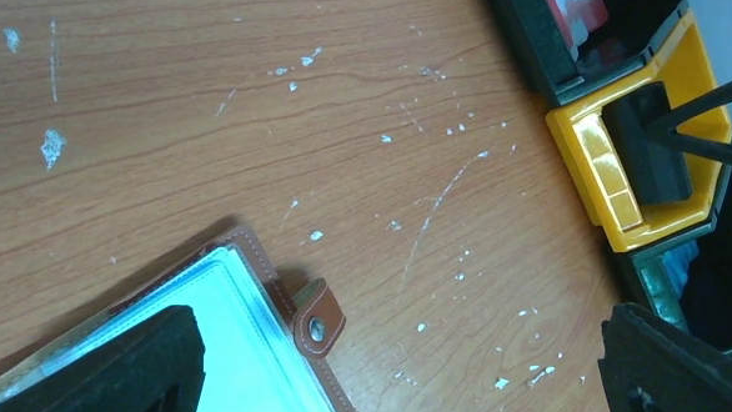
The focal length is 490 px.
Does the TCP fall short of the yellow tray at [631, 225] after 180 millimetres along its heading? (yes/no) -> yes
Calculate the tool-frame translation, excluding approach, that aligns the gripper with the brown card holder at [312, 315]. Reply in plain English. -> Go 34 millimetres left and 65 millimetres down.
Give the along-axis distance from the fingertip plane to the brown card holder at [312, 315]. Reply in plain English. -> Looks like 76 millimetres.
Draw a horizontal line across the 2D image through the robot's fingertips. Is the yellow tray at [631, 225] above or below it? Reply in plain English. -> In the 2D image, the yellow tray at [631, 225] is above the robot's fingertips.
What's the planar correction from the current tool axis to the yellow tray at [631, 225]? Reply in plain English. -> It's 169 millimetres right and 122 millimetres down.
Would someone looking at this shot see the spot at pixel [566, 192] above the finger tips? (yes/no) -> Yes.
